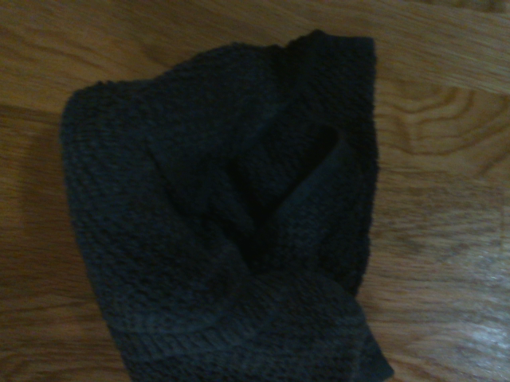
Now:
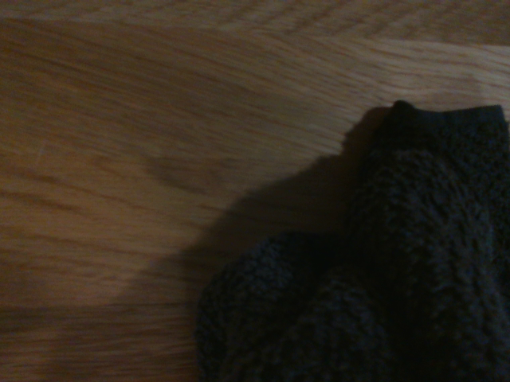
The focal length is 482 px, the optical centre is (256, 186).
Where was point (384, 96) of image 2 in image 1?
[300, 25]
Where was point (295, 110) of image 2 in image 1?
[238, 26]
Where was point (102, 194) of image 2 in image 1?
[114, 61]
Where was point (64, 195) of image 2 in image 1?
[94, 59]
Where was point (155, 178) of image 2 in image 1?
[146, 56]
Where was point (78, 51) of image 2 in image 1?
out of view
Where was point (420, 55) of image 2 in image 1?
[330, 0]
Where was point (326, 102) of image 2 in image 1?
[259, 23]
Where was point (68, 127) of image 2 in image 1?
[102, 21]
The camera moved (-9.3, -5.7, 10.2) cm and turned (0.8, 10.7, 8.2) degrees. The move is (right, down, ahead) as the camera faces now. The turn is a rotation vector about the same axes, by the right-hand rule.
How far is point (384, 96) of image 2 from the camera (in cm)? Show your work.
Match in image 1: (300, 25)
Lens distortion: small
With the camera's turn undone = (300, 25) rotated by (-0.8, -10.7, -8.2) degrees = (187, 34)
Parallax in x = 187 - 384 = -197 px
Pixels from centre = 187 - 256 = -69 px
Depth = (focal length * move right - pixels from centre * move ahead) / parallax = (482 * (-9.3) - (-69) * 10.2) / (-197) = (-4482.6 - (-703.8)) / (-197) = -3778.8 / (-197) = 19.2 cm
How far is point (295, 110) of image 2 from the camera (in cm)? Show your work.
Match in image 1: (238, 26)
Lens distortion: small
With the camera's turn undone = (238, 26) rotated by (-0.8, -10.7, -8.2) degrees = (124, 40)
Parallax in x = 124 - 295 = -171 px
Pixels from centre = 124 - 256 = -132 px
Depth = (focal length * move right - pixels from centre * move ahead) / parallax = (482 * (-9.3) - (-132) * 10.2) / (-171) = (-4482.6 - (-1346.4)) / (-171) = -3136.2 / (-171) = 18.3 cm
